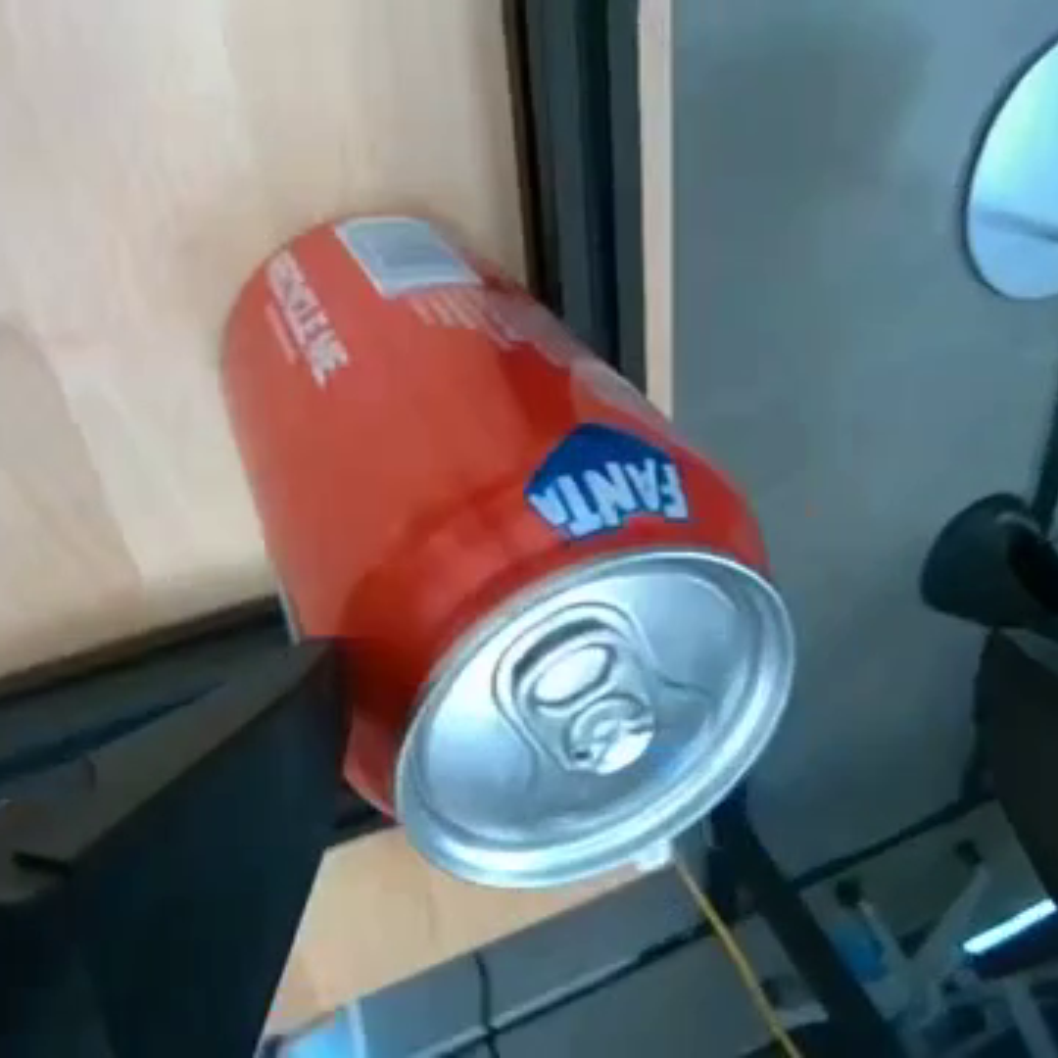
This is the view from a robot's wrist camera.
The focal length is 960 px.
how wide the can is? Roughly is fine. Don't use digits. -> six centimetres
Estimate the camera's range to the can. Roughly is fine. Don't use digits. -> eleven centimetres
